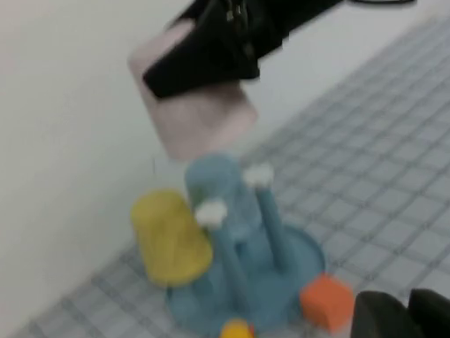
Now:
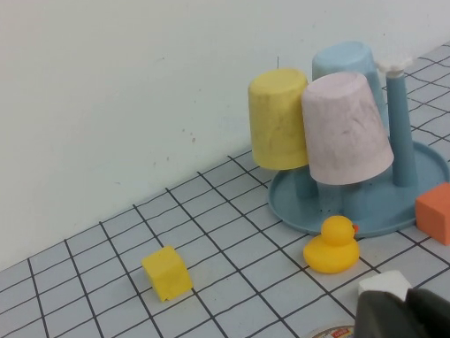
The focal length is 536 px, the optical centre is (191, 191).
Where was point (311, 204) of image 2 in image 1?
[206, 300]
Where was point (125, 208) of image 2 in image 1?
[22, 324]
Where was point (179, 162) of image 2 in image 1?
[74, 267]
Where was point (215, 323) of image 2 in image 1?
out of view
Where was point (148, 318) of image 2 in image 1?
out of view
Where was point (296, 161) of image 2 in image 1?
[187, 269]
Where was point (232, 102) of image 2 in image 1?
[119, 201]
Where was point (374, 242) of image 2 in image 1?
out of view
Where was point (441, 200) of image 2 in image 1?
[319, 294]
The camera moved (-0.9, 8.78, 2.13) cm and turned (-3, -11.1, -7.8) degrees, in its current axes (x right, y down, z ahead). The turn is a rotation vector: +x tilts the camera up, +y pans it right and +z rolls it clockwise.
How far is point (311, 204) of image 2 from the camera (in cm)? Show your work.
In image 1: (206, 300)
Lens distortion: small
Corrected for the turn = (206, 300) rotated by (3, 11.1, 7.8) degrees = (297, 281)
Parallax in y = 281 − 204 = 77 px
Pixels from centre = 281 − 191 = 90 px
Depth = (focal length × move down − pixels from centre × move ahead) / parallax = (536 × 8.78 − 90 × 2.13) / 77 = (4706.08 − 191.7) / 77 = 4514.38 / 77 = 58.6 cm
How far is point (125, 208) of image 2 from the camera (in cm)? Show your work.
In image 1: (22, 324)
Lens distortion: small
Corrected for the turn = (22, 324) rotated by (3, 11.1, 7.8) degrees = (118, 274)
Parallax in y = 274 − 208 = 66 px
Pixels from centre = 274 − 191 = 83 px
Depth = (focal length × move down − pixels from centre × move ahead) / parallax = (536 × 8.78 − 83 × 2.13) / 66 = (4706.08 − 176.79) / 66 = 4529.29 / 66 = 68.6 cm
